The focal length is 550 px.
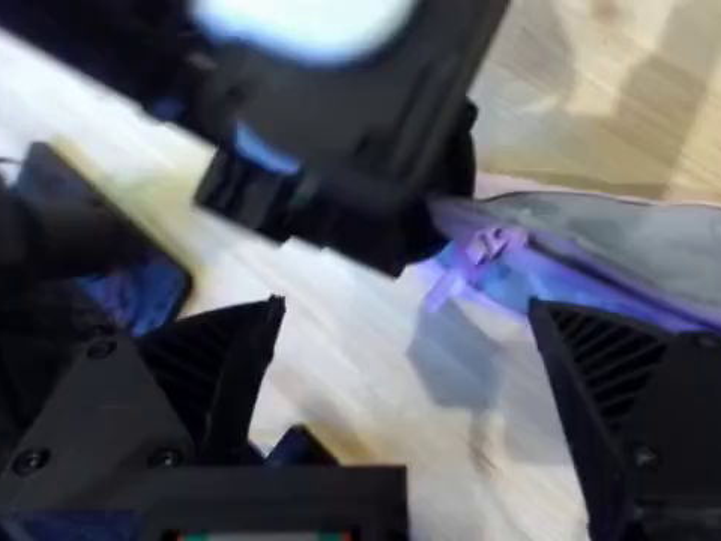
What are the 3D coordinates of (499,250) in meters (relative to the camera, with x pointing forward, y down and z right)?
(0.228, -0.009, 0.059)

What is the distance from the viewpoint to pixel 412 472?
0.36 meters

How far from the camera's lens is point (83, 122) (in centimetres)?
46.8

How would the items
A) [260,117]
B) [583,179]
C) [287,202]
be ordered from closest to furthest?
[260,117] < [287,202] < [583,179]

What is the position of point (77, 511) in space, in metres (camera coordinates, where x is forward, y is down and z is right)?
(0.102, 0.043, -0.050)

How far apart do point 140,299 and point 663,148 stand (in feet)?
1.24

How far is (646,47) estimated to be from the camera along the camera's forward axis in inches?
11.00

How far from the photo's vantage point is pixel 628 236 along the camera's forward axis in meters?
0.25

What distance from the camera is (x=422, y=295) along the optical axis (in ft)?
1.14

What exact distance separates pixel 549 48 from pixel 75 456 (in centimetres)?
29.7

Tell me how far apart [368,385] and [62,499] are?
0.893 feet

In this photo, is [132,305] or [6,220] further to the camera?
[132,305]

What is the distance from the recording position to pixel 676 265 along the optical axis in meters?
0.24

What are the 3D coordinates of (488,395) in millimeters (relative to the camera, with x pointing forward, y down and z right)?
(333, 77, 79)

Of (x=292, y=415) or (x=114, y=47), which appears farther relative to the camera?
(x=292, y=415)

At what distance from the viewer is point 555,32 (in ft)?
0.98

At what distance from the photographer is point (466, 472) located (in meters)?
0.34

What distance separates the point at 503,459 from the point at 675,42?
253 mm

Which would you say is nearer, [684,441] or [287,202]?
[684,441]

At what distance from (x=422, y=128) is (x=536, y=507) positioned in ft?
0.90

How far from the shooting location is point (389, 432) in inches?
14.31

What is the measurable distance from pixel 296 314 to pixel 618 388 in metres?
0.28

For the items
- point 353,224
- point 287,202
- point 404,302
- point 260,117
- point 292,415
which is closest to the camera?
point 260,117
